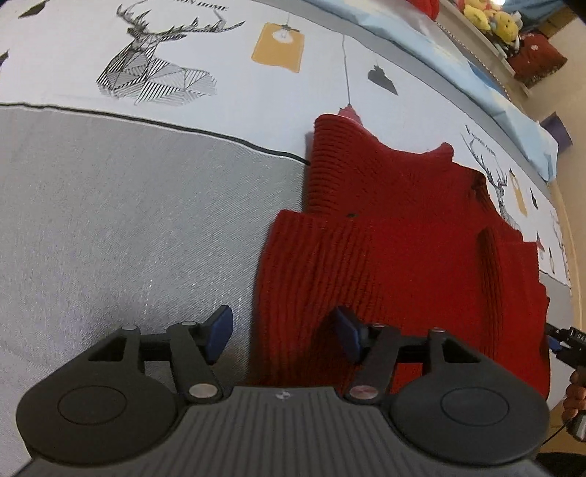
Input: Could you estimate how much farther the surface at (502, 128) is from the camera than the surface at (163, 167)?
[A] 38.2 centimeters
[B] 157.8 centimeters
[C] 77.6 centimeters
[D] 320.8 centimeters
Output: A
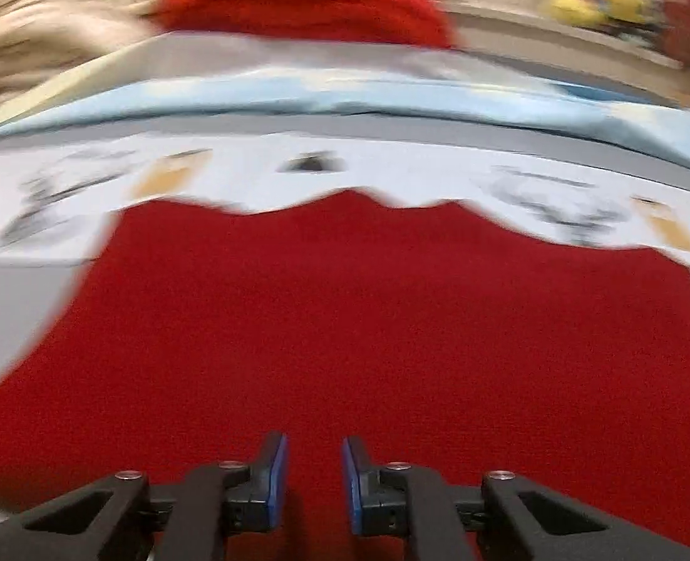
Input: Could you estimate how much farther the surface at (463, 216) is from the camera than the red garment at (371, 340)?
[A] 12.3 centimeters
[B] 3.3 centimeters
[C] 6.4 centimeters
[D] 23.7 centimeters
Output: A
